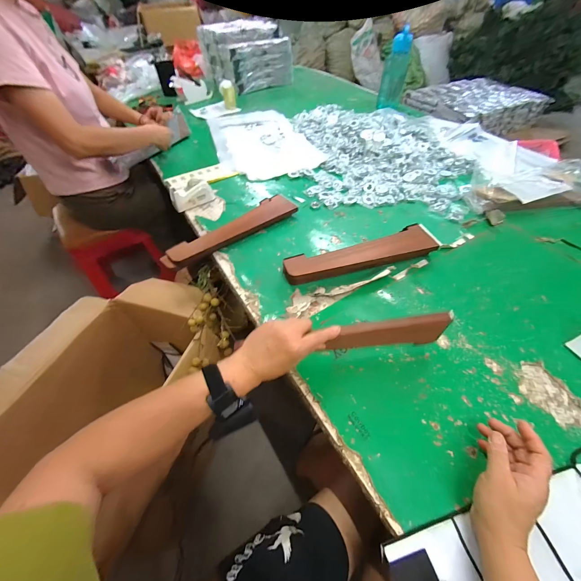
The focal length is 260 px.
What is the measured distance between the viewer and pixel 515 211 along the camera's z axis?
78.1cm

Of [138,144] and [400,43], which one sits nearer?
[138,144]

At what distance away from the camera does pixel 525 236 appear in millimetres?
692

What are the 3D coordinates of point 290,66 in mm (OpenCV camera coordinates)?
(-1, -1234, 1458)

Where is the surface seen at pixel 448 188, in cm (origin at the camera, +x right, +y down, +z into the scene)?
(48.9, -31.6, 81.9)

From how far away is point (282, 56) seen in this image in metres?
1.407

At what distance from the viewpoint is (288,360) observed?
1.248 ft

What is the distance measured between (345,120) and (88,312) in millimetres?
1132

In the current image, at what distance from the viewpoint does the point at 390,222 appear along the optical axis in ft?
2.384

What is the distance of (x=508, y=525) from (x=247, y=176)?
94.8cm

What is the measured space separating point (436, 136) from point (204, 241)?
0.953 m

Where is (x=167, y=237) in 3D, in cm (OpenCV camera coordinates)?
(-55.9, -24.1, 120.2)

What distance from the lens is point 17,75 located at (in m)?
0.619

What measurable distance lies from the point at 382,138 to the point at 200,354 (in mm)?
918

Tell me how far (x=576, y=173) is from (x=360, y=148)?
0.637m

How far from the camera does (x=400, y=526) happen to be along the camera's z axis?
1.121ft

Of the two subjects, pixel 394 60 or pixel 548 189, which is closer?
pixel 548 189

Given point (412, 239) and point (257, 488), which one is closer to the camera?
point (412, 239)

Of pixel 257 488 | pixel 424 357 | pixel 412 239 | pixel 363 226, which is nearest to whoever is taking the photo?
pixel 424 357

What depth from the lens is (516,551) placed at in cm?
28.8

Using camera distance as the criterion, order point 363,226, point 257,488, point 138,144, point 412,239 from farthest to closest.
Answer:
1. point 257,488
2. point 138,144
3. point 363,226
4. point 412,239

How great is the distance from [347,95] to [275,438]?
1669 mm

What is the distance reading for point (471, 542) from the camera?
0.331m
